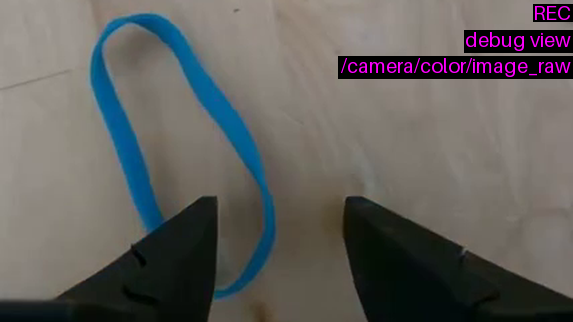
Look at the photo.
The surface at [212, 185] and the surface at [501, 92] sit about 7cm from each other.
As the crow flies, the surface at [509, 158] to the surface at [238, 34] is 7cm.
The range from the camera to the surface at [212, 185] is 11cm.
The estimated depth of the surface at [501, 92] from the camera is 11cm.
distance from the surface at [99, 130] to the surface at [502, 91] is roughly 10cm
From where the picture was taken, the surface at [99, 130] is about 11cm away.
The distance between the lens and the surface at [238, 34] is 11cm.
